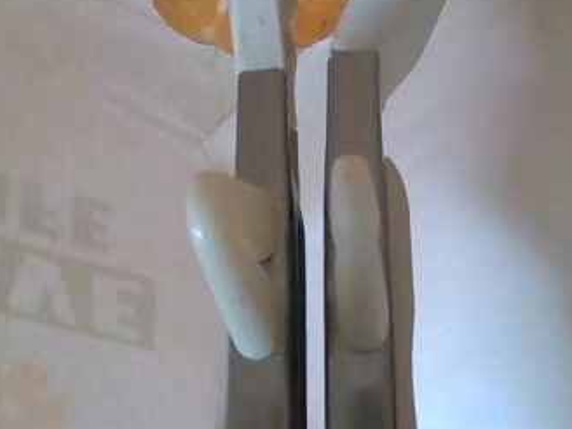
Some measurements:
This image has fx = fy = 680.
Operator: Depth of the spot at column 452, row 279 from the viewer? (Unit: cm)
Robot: 18.2 cm
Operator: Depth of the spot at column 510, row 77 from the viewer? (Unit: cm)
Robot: 16.9 cm
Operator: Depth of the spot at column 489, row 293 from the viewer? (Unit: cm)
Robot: 17.3 cm
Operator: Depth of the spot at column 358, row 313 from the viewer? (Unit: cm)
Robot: 7.9 cm
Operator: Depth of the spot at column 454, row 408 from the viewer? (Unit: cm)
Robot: 18.2 cm
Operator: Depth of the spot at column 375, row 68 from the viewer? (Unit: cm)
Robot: 9.6 cm
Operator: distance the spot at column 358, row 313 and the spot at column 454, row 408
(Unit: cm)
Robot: 11.7 cm
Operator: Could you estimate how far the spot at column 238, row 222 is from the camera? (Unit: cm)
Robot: 8.2 cm
